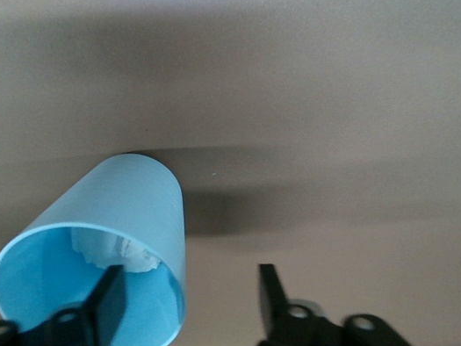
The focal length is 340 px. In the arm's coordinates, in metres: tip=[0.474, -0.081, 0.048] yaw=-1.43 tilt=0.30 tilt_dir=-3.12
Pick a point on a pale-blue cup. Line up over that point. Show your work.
Pale-blue cup: at (127, 198)
Spot straight below the gripper: (192, 276)
Error right in the picture ≈ -0.025 m
Error up in the picture ≈ 0.047 m
Picture right, in the arm's axes = (cos(yaw), sin(yaw)) = (cos(-1.43), sin(-1.43)) = (0.140, -0.990)
Picture up, in the arm's axes = (-sin(yaw), cos(yaw)) = (0.990, 0.140)
Move = error right × picture right + error up × picture up = -0.025 × (0.140, -0.990) + 0.047 × (0.990, 0.140) = (0.043, 0.031) m
New position = tip + move = (0.474, -0.081) + (0.043, 0.031) = (0.517, -0.050) m
Length of the move = √(0.043² + 0.031²) = 0.053 m
Already lined up (within 0.02 m)? 0.053 ≥ 0.02, so no
